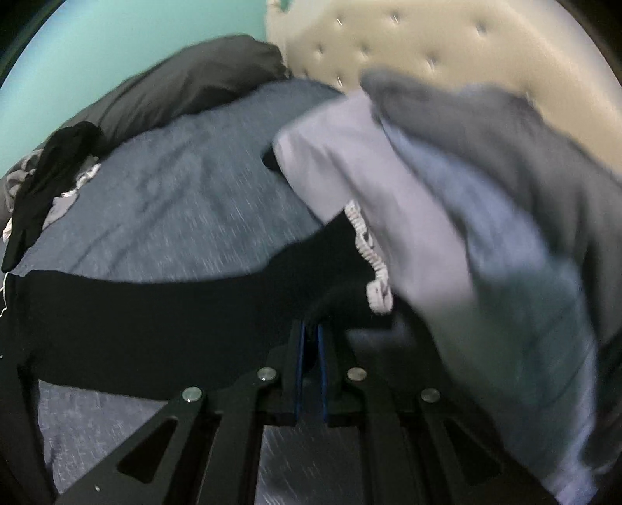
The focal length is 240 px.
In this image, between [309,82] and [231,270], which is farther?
[309,82]

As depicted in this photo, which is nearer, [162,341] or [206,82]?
[162,341]

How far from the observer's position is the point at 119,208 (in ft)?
0.925

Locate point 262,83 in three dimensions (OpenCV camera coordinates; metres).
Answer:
(-0.148, -0.584, 0.589)

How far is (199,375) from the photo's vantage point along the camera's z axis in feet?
0.446

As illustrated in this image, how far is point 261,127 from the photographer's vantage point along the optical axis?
41.0cm

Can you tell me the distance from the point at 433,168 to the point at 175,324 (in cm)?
19.4

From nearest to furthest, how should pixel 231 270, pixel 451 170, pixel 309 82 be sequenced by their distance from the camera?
1. pixel 451 170
2. pixel 231 270
3. pixel 309 82

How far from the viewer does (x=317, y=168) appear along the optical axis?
157 millimetres

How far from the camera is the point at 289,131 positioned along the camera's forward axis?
0.650 ft

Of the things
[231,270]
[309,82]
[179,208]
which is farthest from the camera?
[309,82]

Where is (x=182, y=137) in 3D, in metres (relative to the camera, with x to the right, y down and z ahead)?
(-0.297, -0.301, 0.443)

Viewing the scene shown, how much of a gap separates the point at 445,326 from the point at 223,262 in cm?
18.3

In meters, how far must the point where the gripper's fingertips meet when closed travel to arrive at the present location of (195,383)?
0.088

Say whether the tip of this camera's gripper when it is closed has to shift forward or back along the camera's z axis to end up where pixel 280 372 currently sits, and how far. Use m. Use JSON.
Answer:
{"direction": "back", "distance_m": 0.050}

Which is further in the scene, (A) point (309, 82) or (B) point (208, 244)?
(A) point (309, 82)

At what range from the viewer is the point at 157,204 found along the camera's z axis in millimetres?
278

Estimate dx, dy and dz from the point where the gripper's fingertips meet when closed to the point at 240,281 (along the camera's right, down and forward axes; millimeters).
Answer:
(-58, -24, 60)

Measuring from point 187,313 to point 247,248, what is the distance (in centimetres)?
8.0

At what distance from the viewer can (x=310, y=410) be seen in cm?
12.1

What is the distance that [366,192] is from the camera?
11.5 centimetres

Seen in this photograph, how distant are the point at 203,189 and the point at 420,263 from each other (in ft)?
0.960

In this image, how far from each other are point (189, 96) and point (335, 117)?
0.632 m

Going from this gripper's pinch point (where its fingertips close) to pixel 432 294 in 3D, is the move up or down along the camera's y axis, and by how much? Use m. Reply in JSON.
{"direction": "up", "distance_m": 0.026}

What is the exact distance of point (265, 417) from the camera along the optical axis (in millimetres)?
63

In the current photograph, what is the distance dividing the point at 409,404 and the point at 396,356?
71 mm

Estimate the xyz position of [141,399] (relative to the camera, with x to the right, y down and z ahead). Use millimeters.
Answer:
(-125, 99, 124)
